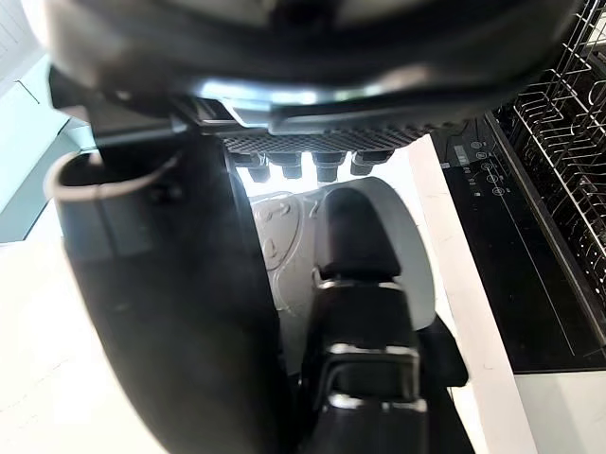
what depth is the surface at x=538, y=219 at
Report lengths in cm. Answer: 37.7
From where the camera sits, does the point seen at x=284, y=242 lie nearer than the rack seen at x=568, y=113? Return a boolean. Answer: True
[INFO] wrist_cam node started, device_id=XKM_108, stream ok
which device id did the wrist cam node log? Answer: XKM_108
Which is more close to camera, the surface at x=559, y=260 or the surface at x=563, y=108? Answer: surface at x=559, y=260
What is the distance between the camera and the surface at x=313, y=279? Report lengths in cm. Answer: 7.2
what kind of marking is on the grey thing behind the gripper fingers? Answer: Raised curved outlines
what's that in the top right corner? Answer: It's a wire rack, like the kind in a dishwasher.
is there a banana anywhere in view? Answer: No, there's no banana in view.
